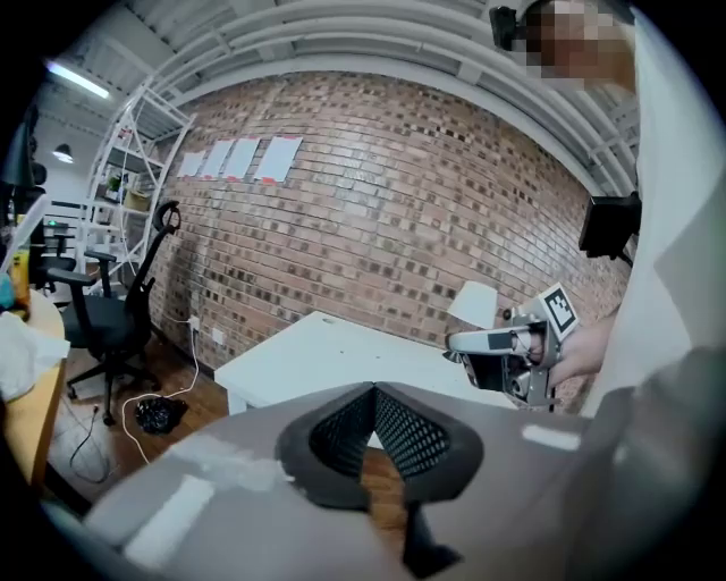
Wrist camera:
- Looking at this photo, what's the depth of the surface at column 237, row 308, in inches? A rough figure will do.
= 34
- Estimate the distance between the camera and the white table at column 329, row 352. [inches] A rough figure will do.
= 19
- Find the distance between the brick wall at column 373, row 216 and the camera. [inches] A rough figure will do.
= 31
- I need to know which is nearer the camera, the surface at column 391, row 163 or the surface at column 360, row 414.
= surface at column 360, row 414
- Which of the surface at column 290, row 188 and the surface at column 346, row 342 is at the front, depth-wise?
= surface at column 346, row 342
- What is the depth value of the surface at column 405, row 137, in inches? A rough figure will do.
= 29
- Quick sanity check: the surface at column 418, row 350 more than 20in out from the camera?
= Yes.
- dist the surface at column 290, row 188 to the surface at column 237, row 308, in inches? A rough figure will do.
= 29
